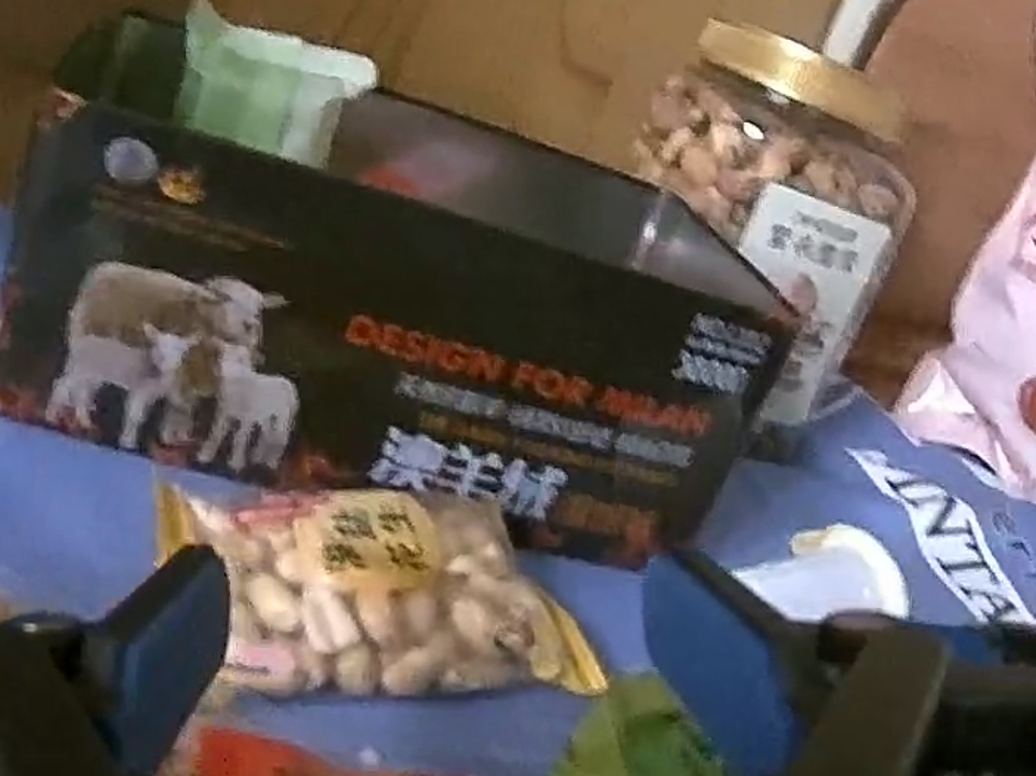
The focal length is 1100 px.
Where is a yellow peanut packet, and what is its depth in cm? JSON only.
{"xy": [380, 596], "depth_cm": 22.1}
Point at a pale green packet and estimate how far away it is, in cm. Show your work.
Location: (264, 81)
Opposite edges: (185, 60), (340, 115)
Size in pixels = √((340 − 185)² + (115 − 60)²) = 164 px
Real size ≈ 5.2 cm
Depth = focal length × real size ÷ size in pixels = 1100 × 5.2 ÷ 164 = 34.9 cm
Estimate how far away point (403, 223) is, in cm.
25.2
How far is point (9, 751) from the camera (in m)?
0.073
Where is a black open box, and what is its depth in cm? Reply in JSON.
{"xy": [394, 316], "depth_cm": 26.1}
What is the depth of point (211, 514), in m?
0.234
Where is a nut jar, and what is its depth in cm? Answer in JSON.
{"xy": [781, 182], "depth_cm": 37.4}
